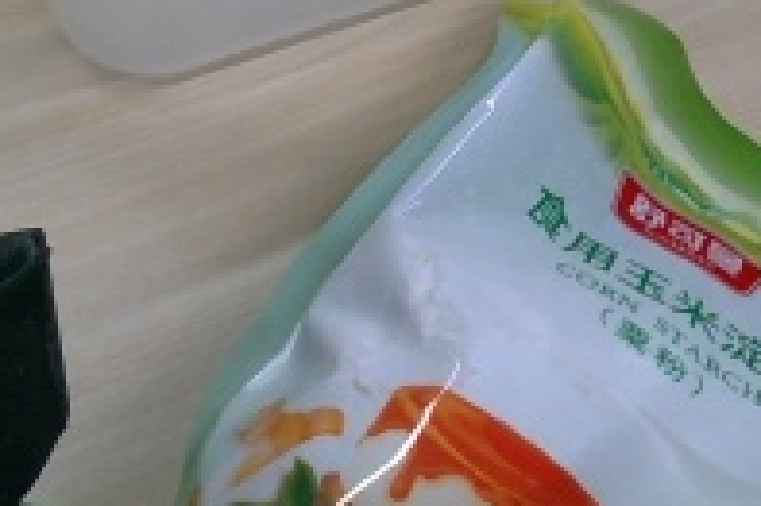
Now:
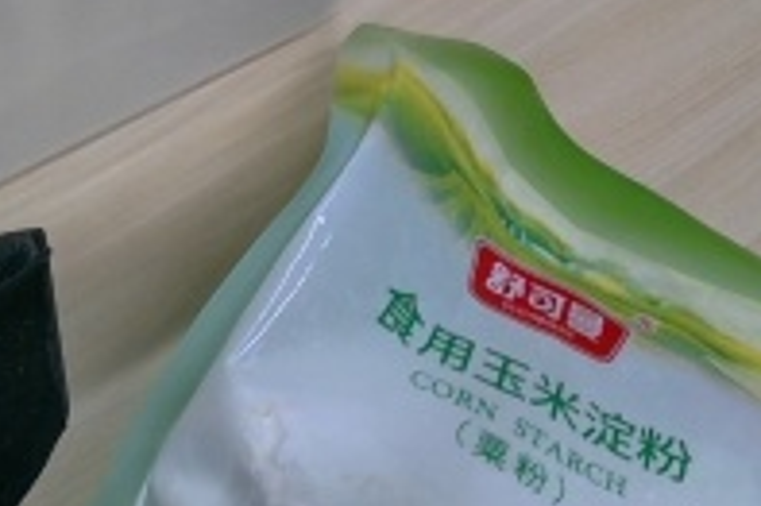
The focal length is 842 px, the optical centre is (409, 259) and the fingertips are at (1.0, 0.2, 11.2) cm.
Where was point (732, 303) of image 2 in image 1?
out of view
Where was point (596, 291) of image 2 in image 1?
[736, 237]
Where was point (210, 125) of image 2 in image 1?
[374, 53]
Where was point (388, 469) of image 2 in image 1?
[536, 327]
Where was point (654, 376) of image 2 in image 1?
out of view
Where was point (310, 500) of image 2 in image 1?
[464, 334]
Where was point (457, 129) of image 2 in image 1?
[613, 65]
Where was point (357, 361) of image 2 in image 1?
[508, 240]
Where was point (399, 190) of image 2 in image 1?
[557, 103]
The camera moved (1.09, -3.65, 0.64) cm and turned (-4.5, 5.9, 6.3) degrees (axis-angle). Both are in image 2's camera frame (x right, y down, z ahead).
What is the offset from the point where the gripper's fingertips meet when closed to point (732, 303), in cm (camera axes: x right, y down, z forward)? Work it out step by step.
Match in image 1: out of view, so can't triangulate
Estimated depth ≈ 21.1 cm
Right of the camera = (x − centre x) × depth / focal length = (732 − 409) × 21.1 / 842 = 8.1 cm
Down from the camera = (y − centre y) × depth / focal length = (303 − 259) × 21.1 / 842 = 1.1 cm
From the fingertips = (right, down, depth) − fingertips = (8.1, 1.1, 21.1) − (1.0, 0.2, 11.2) = (7.1, 0.9, 9.9) cm
Between the fingers? no
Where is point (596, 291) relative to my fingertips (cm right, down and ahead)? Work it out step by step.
Match in image 1: (736, 237)
Lens distortion: small
With the camera's turn undone = (736, 237) rotated by (4.5, -5.9, -6.3) degrees = (634, 142)
Disparity in y = 142 − 291 = -149 px
Pixels from centre = 142 − 259 = -117 px
Depth = (focal length × move down − pixels from centre × move ahead) / disparity = (842 × (-3.65) − (-117) × 0.64) / (-149) = (-3073.3 − (-74.88)) / (-149) = -2998.42 / (-149) = 20.1 cm
Right of the camera = (x − centre x) × depth / focal length = (596 − 409) × 20.1 / 842 = 4.5 cm
Down from the camera = (y − centre y) × depth / focal length = (291 − 259) × 20.1 / 842 = 0.8 cm
From the fingertips = (right, down, depth) − fingertips = (4.5, 0.8, 20.1) − (1.0, 0.2, 11.2) = (3.5, 0.6, 8.9) cm
Between the fingers? no
